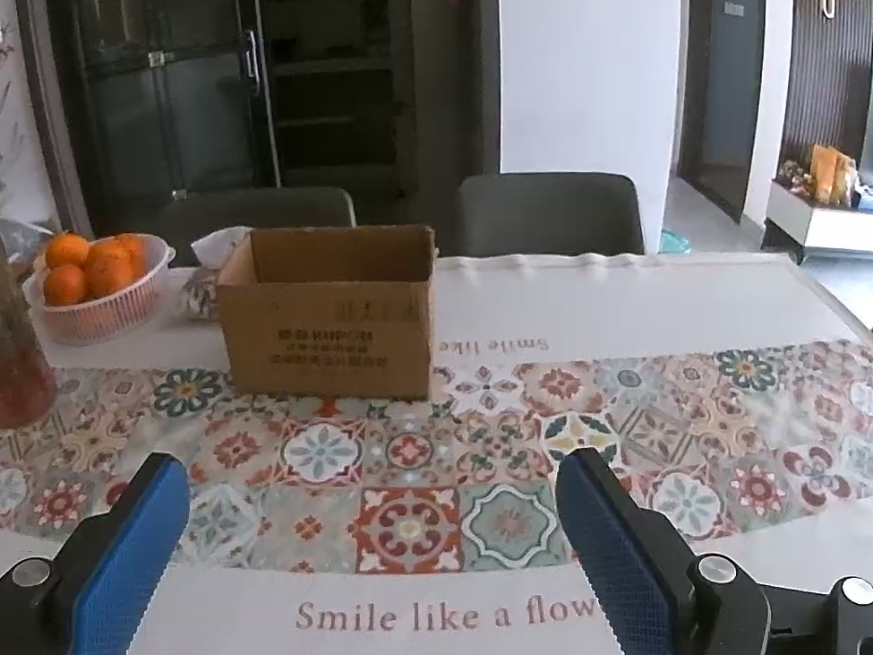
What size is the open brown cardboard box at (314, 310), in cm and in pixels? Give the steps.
Actual size ≈ 23.6 cm
Opposite edges: (216, 308), (433, 313)
Size in pixels = √((433 − 216)² + (313 − 308)²) = 217 px
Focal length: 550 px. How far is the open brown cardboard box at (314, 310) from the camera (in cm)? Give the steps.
Depth = focal length × actual size ÷ size in pixels = 550 × 23.6 ÷ 217 = 59.8 cm
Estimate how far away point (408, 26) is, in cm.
169.6
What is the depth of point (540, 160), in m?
1.662
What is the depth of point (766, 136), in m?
2.370
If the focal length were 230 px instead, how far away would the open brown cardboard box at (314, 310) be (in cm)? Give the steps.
Depth = focal length × actual size ÷ size in pixels = 230 × 23.6 ÷ 217 = 25.0 cm
